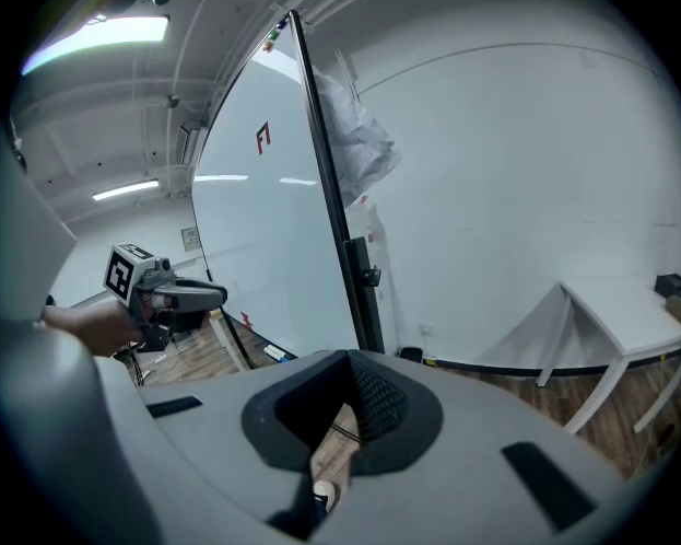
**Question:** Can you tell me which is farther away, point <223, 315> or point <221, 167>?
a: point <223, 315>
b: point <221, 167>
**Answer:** a

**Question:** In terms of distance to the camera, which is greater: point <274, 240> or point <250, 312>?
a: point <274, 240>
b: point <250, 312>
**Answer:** b

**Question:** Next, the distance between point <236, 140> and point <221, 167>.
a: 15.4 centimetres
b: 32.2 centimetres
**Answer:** a

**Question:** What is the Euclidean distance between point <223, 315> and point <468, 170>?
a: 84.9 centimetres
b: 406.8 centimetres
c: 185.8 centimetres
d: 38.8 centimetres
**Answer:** c

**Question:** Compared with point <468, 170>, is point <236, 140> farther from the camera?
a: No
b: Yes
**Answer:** a

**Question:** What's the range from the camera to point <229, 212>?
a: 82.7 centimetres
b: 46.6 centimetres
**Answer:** b

